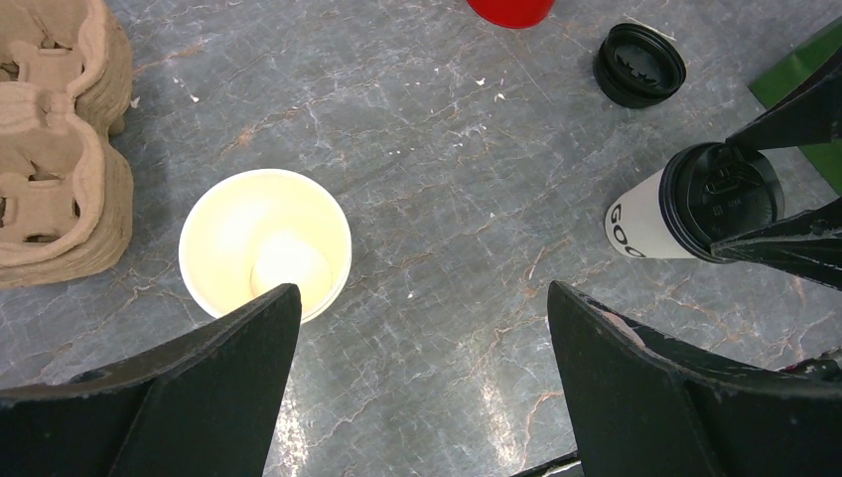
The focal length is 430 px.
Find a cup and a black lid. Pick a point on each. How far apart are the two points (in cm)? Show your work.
Cup: pixel (264, 238), depth ≈ 27.9 cm
Black lid: pixel (638, 64), depth ≈ 45.3 cm
Offset across the image ≈ 38.0 cm
Depth offset = 45.3 − 27.9 = 17.4 cm
Straight-line distance = √(offset across the image² + depth offset²) = √(38.0² + 17.4²) = 41.8 cm
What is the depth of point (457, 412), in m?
0.35
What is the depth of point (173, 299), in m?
0.33
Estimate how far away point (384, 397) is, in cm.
33.9
